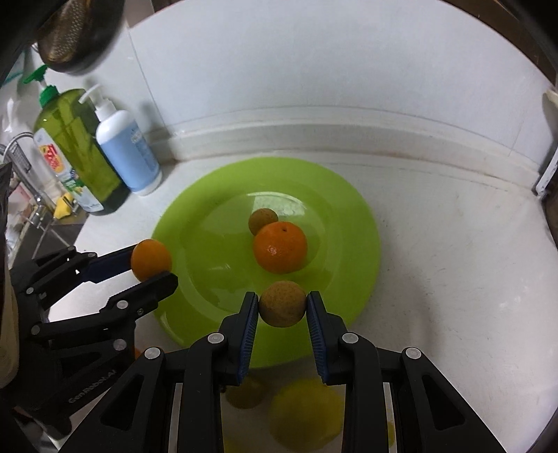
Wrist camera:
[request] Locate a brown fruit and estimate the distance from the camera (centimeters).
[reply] (x=283, y=304), 10.8 cm
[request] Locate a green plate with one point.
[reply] (x=352, y=223)
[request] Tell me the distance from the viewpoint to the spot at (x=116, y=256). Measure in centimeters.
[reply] 12.6
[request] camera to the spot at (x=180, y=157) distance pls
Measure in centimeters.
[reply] 30.6
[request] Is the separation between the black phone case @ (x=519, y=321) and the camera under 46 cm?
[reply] not found
